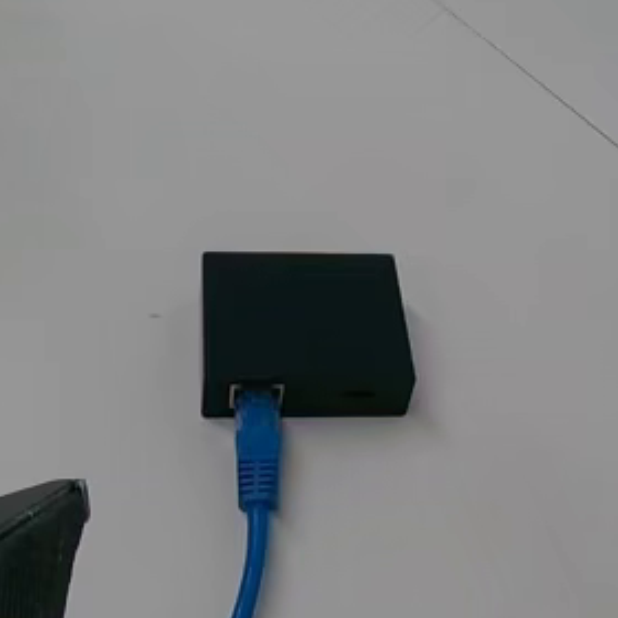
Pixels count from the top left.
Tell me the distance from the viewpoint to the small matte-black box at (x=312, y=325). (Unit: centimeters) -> 22.1 centimeters
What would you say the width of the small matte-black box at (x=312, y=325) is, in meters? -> 0.051 meters
